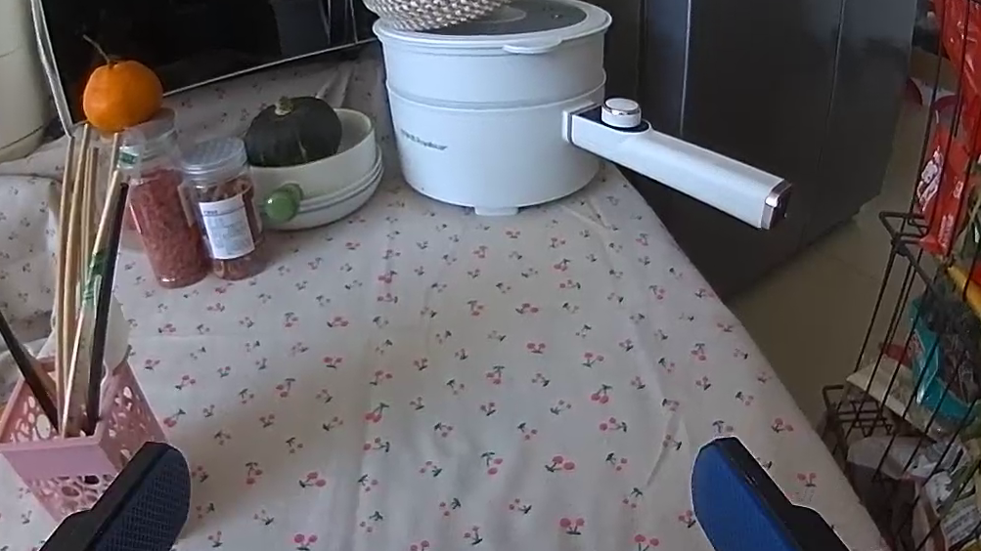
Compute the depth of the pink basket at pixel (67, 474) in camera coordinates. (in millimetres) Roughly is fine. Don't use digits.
Two hundred sixty-one millimetres.
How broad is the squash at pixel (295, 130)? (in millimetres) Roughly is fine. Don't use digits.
Ninety-three millimetres.
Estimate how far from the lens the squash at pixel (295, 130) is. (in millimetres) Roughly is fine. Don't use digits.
Five hundred sixty millimetres.
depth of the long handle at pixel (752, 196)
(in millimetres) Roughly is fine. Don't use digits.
Four hundred one millimetres.
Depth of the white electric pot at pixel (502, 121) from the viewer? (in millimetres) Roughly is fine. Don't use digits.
Five hundred seventeen millimetres.
